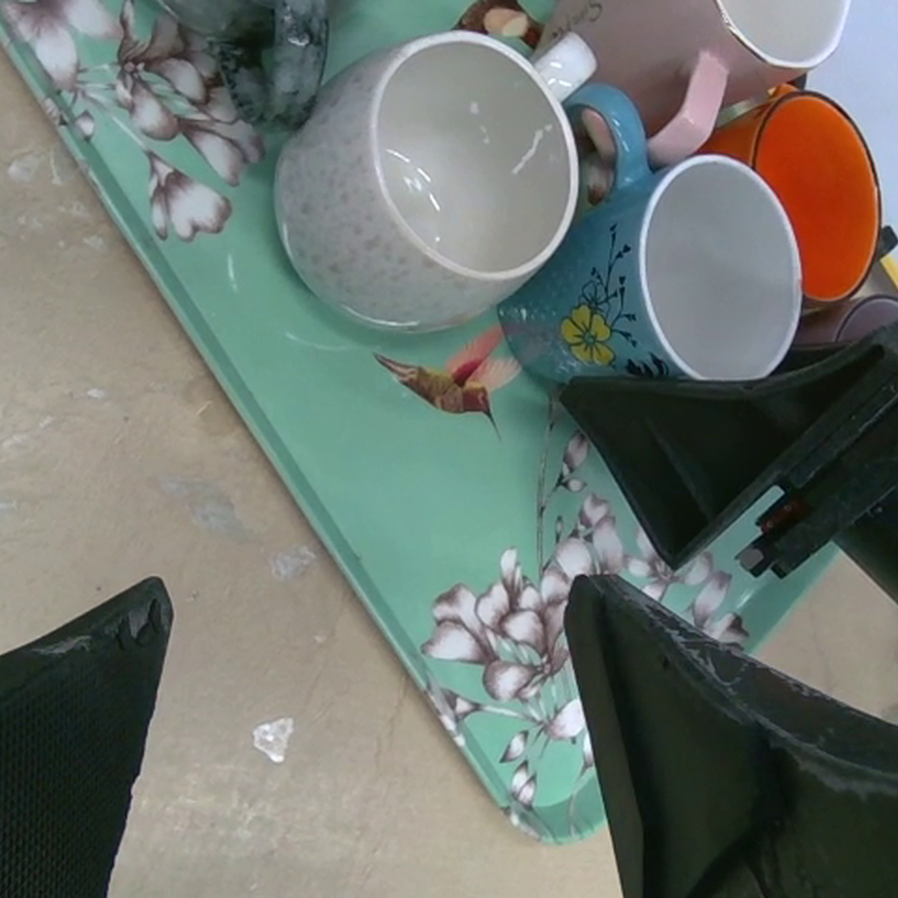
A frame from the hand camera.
Considering only the image's vertical axis, to reach the tray at (x=466, y=509), which way does the orange mug at (x=792, y=139) need to move?
down
Horizontally in the image, is the tray at (x=466, y=509) on the left or the right of the orange mug at (x=792, y=139)?
left
